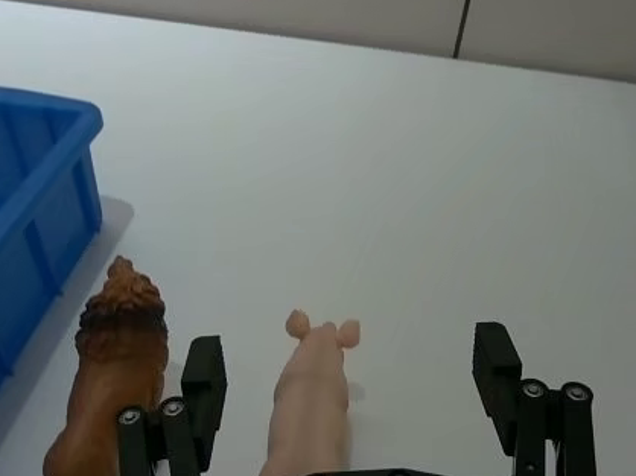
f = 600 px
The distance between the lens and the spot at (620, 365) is 30 cm.
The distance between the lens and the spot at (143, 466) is 14 cm.
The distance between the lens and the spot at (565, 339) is 31 cm.
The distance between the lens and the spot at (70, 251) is 31 cm.
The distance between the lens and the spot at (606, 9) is 47 cm.
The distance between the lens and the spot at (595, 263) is 35 cm.
